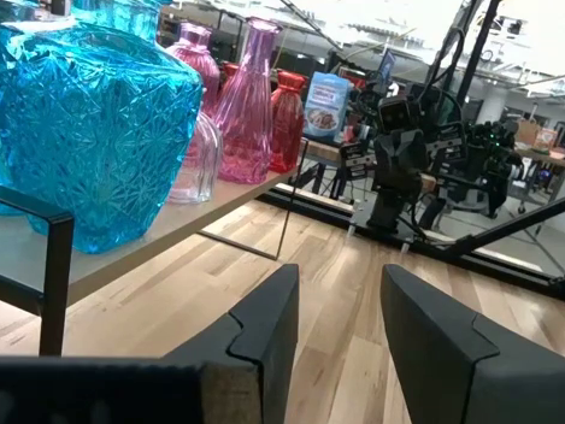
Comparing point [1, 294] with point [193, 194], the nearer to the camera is point [1, 294].
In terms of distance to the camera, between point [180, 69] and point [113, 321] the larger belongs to point [113, 321].
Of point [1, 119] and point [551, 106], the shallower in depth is point [1, 119].
